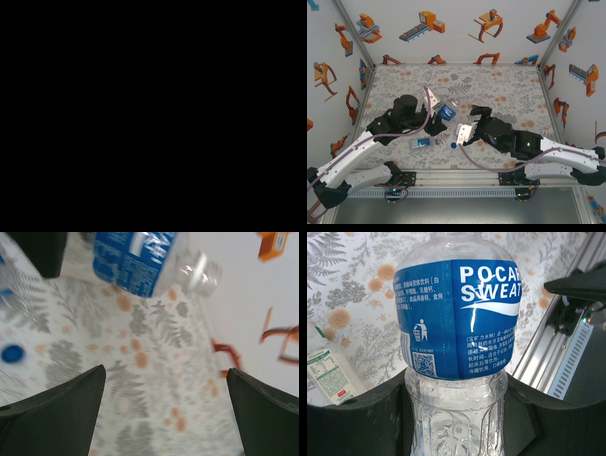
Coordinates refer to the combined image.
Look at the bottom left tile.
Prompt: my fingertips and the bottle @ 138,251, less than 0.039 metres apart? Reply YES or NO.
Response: NO

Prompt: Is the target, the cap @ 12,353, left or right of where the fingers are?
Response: Left for the cap @ 12,353.

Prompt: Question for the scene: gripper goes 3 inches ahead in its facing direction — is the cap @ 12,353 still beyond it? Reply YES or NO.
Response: YES

